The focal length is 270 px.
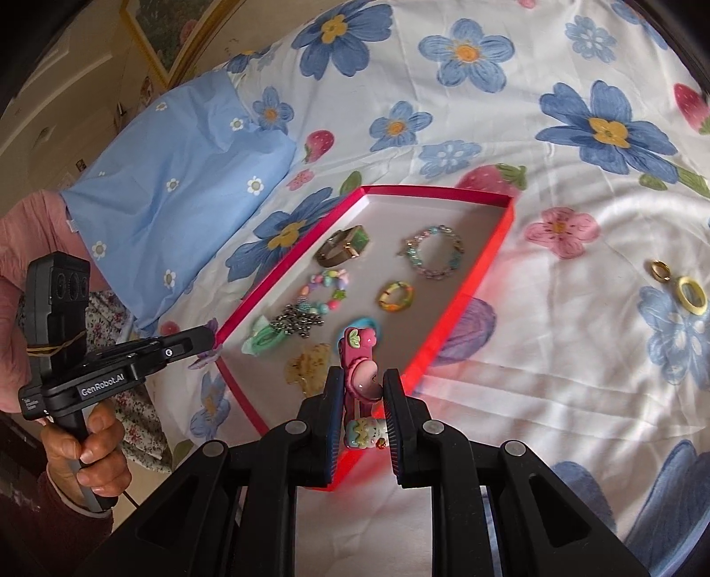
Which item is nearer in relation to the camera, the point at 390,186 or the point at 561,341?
the point at 561,341

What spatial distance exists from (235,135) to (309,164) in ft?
1.078

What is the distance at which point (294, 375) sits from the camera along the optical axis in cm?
20.0

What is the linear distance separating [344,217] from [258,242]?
23.3cm

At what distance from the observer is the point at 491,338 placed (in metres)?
0.174

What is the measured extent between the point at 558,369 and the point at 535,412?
3.4 cm

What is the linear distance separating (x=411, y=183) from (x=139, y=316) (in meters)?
0.707

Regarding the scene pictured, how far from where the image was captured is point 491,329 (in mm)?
178

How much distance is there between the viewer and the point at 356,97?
49.2cm

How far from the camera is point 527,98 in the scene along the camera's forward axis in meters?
0.320

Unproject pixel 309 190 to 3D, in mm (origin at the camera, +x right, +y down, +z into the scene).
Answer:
(-112, -252, 562)

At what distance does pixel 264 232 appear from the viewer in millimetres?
517

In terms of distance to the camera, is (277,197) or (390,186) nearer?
(390,186)

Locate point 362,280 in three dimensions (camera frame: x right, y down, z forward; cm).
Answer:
(0.2, -2.4, 27.2)

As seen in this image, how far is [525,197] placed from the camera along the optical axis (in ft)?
0.867

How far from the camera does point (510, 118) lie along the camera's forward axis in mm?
358

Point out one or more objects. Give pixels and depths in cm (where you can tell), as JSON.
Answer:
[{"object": "pink hair clip", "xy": [359, 355], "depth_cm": 13.1}, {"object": "yellow ring", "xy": [691, 301]}, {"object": "gold ring", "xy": [659, 270]}, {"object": "blue pillow", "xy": [178, 178], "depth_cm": 63.2}]

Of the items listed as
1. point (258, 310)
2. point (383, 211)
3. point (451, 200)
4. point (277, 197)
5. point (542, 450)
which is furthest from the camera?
point (277, 197)
